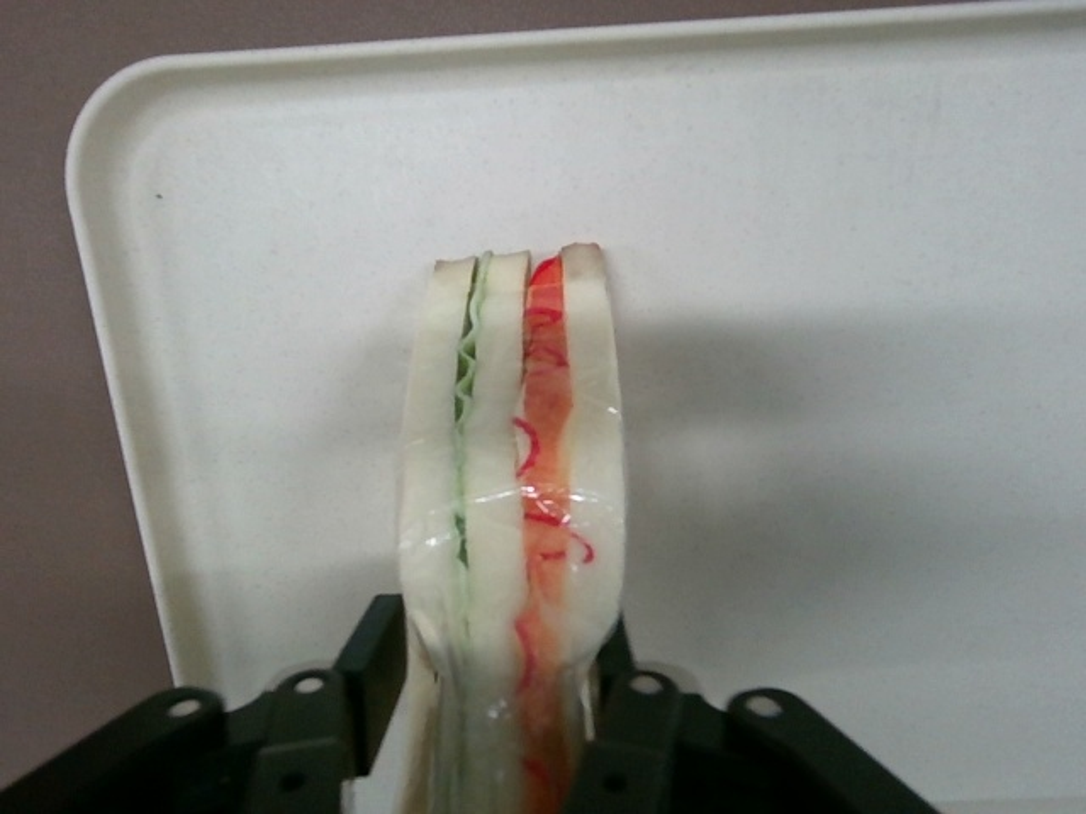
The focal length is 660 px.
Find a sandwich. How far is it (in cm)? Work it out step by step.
Position in the image: (509, 509)
Edge pixels: (397, 525), (624, 533)
Size in pixels = √((624 − 397)² + (533 − 525)²) = 227 px
Actual size ≈ 4.5 cm
Depth = focal length × actual size / size in pixels = 660 × 4.5 / 227 = 13.1 cm
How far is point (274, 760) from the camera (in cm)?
9.0
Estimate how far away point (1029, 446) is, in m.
0.198
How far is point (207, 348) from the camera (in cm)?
19.1
